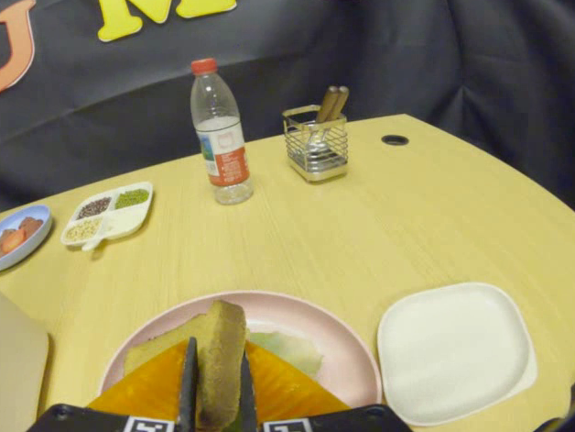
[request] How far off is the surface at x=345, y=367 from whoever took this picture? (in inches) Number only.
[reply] 7.5
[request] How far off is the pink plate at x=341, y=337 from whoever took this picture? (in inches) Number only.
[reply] 8.3
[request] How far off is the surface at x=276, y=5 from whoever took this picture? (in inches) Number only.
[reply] 22.2
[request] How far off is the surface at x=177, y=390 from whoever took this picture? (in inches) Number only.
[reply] 3.3
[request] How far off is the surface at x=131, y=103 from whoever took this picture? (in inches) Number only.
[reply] 23.5
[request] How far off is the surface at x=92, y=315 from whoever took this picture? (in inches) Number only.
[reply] 10.0
